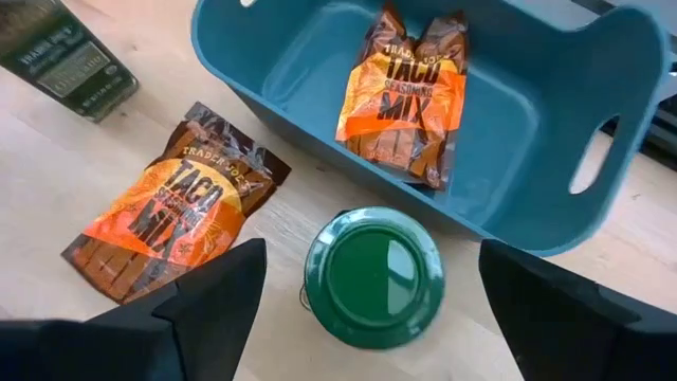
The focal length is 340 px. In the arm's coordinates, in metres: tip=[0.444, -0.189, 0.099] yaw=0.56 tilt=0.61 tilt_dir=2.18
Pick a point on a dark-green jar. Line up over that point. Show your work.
Dark-green jar: pixel (372, 277)
Where the gripper would land: (373, 250)
Error right in the picture ≈ -0.001 m
Error up in the picture ≈ -0.009 m
Picture right, in the arm's axes = (cos(yaw), sin(yaw)) = (cos(0.56), sin(0.56)) = (0.847, 0.531)
Picture up, in the arm's axes = (-sin(yaw), cos(yaw)) = (-0.531, 0.847)
Move = error right × picture right + error up × picture up = -0.001 × (0.847, 0.531) + (-0.009) × (-0.531, 0.847) = (0.004, -0.008) m
Goal = tip + move = (0.444, -0.189) + (0.004, -0.008) = (0.448, -0.197) m
Length of the move = √(0.004² + (-0.008)²) = 0.009 m
Already lined up (within 0.02 m)? 0.009 < 0.02, so yes
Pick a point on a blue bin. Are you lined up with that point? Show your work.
Blue bin: pixel (530, 159)
Where the gripper would land: (373, 250)
Error right in the picture ≈ 0.107 m
Error up in the picture ≈ 0.065 m
Picture right, in the arm's axes = (cos(yaw), sin(yaw)) = (cos(0.56), sin(0.56)) = (0.847, 0.531)
Picture up, in the arm's axes = (-sin(yaw), cos(yaw)) = (-0.531, 0.847)
Move = error right × picture right + error up × picture up = 0.107 × (0.847, 0.531) + 0.065 × (-0.531, 0.847) = (0.056, 0.112) m
Goal = tip + move = (0.444, -0.189) + (0.056, 0.112) = (0.500, -0.077) m
Length of the move = √(0.056² + 0.112²) = 0.125 m
Lined up (within 0.02 m)? 0.125 ≥ 0.02, so no
